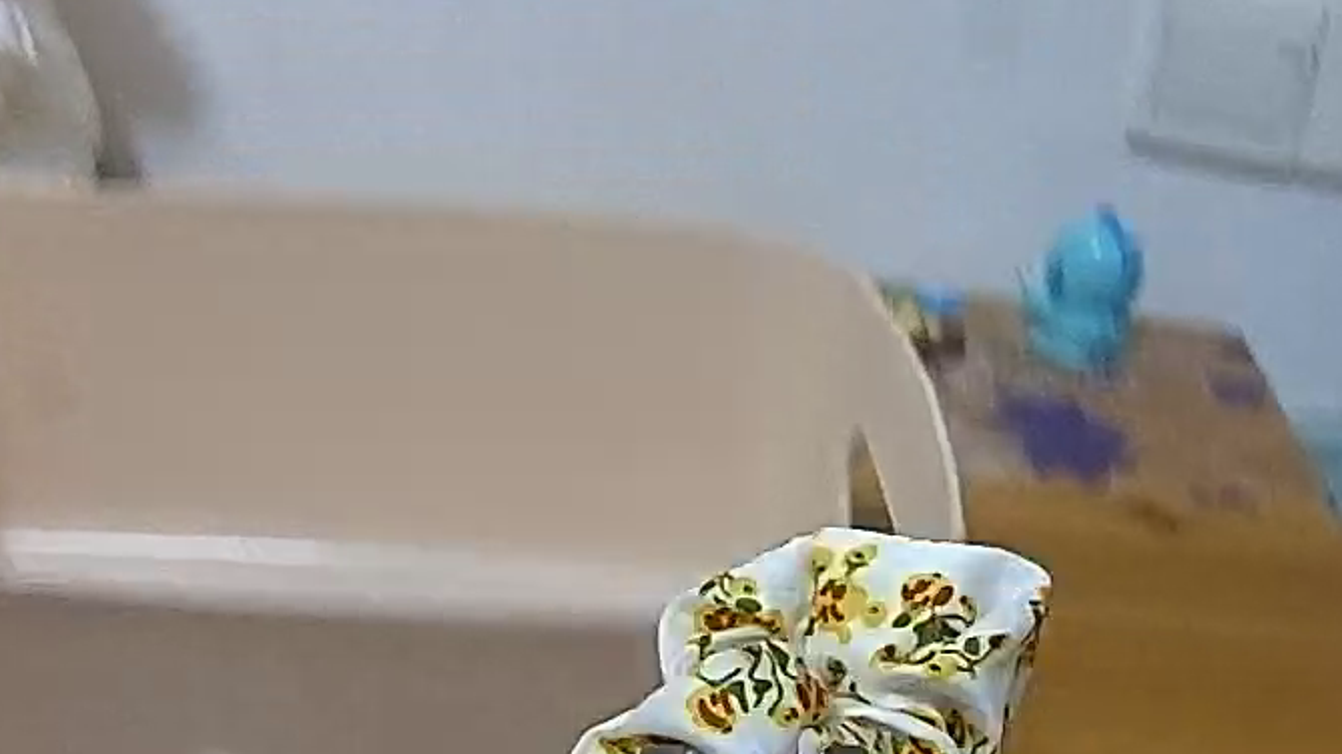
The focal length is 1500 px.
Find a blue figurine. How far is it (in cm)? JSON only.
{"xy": [1092, 267], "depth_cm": 64.1}
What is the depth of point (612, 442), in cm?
43.8
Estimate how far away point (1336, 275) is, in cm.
71.9
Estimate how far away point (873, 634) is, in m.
0.155
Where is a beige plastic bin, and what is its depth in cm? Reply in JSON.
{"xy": [201, 530], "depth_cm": 44.2}
